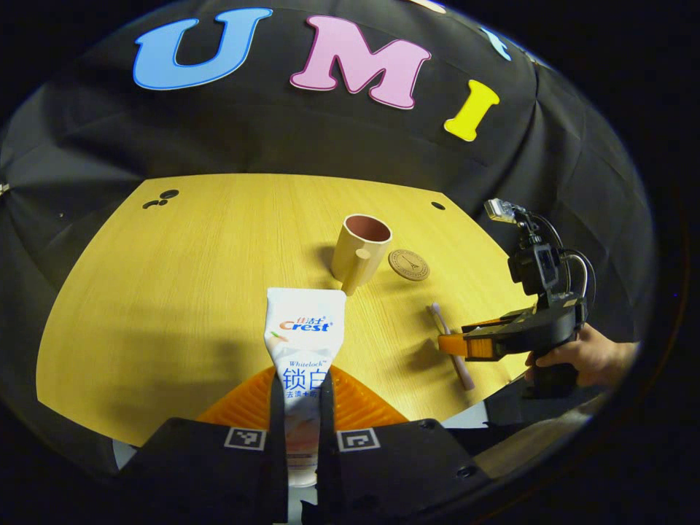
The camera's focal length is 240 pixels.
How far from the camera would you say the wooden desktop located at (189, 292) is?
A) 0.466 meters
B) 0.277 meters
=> B
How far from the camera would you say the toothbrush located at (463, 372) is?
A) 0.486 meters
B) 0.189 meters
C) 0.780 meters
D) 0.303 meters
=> D
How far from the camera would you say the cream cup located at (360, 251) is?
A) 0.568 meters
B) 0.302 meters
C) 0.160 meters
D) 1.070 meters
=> B
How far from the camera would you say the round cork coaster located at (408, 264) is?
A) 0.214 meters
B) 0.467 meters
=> B
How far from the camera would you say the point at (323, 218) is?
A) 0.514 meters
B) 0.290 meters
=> A
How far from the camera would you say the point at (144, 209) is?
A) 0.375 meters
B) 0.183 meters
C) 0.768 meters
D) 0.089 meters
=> A
